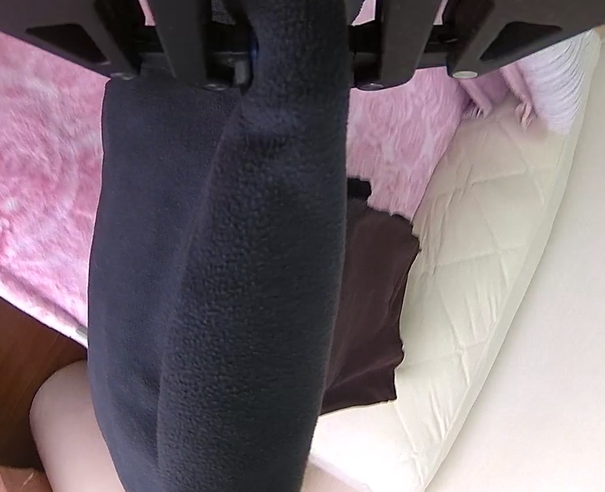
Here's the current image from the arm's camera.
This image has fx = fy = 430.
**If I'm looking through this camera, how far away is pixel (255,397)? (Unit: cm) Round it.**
Around 10 centimetres

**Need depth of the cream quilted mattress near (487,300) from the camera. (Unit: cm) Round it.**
Around 81 centimetres

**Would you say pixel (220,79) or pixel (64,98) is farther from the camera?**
Pixel (64,98)

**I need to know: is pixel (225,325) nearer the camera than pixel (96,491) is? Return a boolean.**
True

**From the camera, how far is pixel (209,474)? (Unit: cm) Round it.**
Around 10 centimetres

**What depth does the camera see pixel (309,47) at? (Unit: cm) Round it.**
Around 9 centimetres

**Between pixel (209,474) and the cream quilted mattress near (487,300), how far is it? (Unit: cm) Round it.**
Around 81 centimetres

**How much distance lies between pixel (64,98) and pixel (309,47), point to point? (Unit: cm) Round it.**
Around 38 centimetres

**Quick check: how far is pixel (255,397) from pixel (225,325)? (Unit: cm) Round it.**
Around 2 centimetres

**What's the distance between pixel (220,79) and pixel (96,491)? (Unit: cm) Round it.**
Around 77 centimetres

